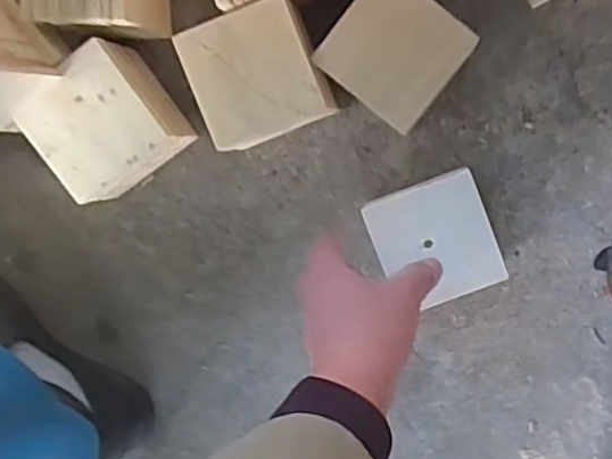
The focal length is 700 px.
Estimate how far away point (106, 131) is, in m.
0.56
